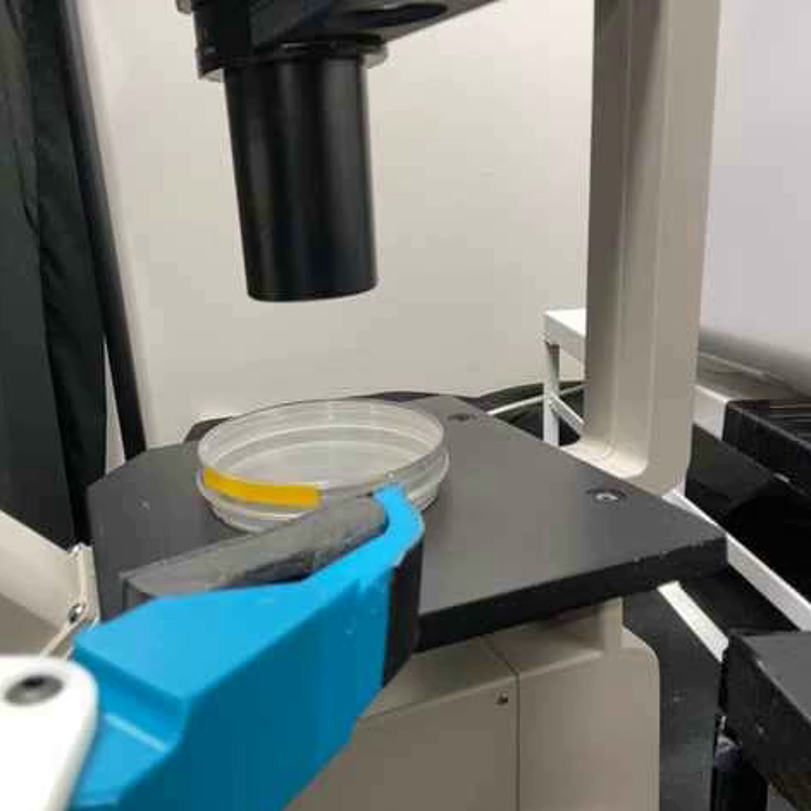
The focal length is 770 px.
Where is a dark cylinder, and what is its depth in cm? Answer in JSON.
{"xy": [298, 104], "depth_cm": 22.5}
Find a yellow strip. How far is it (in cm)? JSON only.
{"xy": [253, 491], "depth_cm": 25.1}
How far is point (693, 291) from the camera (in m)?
0.29
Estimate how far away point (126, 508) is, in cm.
29.2
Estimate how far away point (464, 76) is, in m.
0.95
